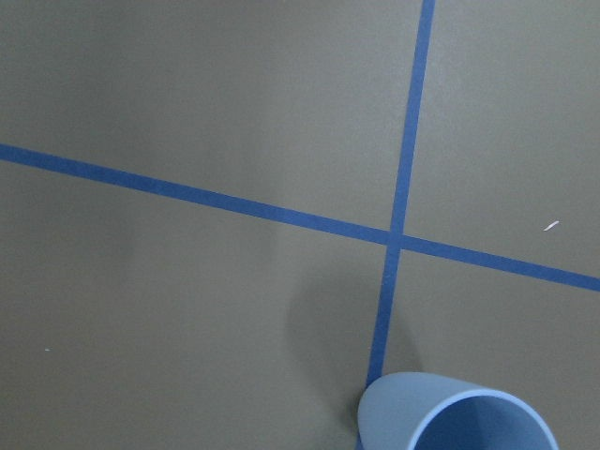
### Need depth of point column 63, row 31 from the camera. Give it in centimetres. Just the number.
29.2

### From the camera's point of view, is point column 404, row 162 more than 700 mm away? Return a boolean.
false

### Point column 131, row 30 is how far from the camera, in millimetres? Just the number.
299

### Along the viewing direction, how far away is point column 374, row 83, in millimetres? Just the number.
320

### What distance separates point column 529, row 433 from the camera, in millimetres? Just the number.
212

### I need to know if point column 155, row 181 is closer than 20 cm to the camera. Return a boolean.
false

